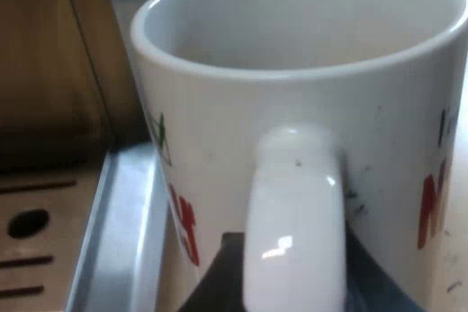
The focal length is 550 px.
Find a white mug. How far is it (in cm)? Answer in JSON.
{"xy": [301, 80], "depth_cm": 10.9}
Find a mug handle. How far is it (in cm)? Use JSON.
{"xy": [294, 251], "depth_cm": 8.7}
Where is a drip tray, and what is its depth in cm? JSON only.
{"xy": [72, 261], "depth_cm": 24.0}
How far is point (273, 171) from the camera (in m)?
0.10
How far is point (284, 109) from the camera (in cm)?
11.2
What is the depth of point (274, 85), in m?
0.11
